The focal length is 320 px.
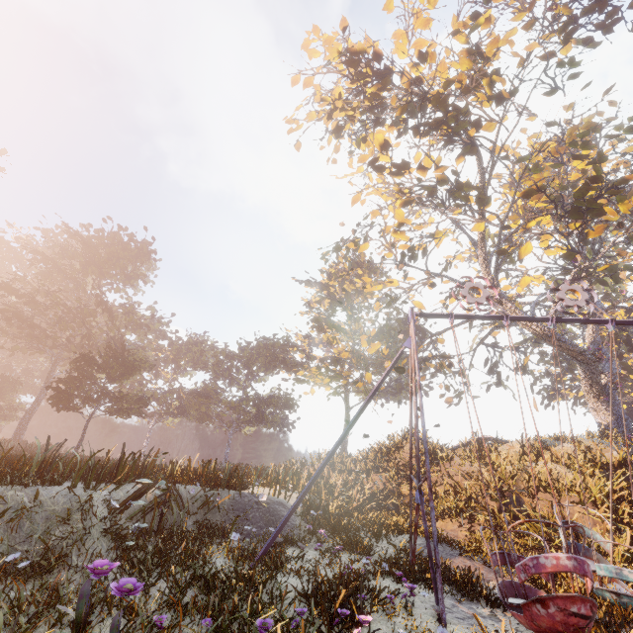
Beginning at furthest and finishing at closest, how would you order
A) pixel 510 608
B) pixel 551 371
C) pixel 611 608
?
pixel 551 371
pixel 611 608
pixel 510 608

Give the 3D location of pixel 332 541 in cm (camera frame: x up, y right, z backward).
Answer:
(-679, 49, -955)

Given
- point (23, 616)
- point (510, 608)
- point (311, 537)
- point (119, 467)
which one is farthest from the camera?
point (311, 537)

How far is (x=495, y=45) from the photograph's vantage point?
1484cm

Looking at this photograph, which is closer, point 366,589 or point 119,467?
point 366,589

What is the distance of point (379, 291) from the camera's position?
4900 cm

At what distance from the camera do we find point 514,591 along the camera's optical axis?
20.0 ft

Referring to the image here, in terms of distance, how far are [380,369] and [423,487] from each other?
19.7 m

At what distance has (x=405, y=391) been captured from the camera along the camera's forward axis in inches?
1679

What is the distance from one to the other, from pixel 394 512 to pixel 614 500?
8320mm

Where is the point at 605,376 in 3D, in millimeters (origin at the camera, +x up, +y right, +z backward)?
(-4213, 20366, -22281)

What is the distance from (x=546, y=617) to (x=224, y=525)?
27.9ft

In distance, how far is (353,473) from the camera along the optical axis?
19953 millimetres

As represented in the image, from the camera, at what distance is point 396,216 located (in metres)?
22.0

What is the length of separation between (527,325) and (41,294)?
1902 inches

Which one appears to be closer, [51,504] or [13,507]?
[13,507]

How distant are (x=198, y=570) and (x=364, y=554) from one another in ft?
17.4

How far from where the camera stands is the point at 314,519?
10.8 meters

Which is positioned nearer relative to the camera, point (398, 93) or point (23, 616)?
point (23, 616)

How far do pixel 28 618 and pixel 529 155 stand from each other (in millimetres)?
24276

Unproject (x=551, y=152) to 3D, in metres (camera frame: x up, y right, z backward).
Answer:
(8.84, 12.69, -17.09)

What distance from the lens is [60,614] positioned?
12.3 feet

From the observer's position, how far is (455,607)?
584cm
